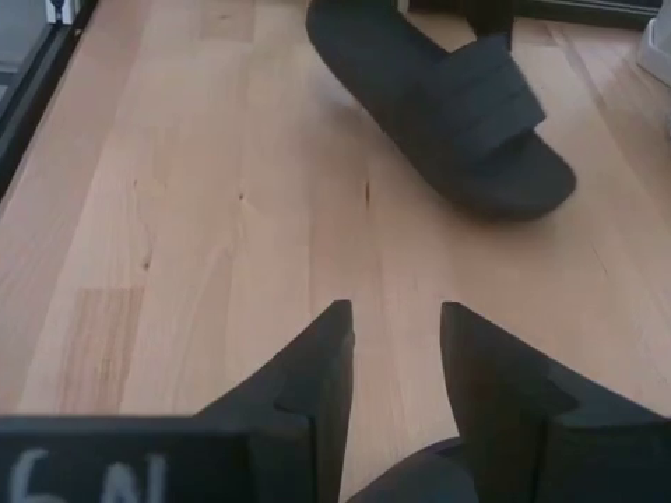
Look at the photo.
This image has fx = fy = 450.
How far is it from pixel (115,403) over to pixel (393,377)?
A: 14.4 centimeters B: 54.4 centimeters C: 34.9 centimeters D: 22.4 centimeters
A
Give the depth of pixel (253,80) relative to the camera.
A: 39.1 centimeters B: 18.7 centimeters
A
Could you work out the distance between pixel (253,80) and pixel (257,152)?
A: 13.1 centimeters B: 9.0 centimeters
B
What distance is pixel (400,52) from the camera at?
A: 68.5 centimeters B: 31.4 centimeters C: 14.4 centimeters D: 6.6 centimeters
B
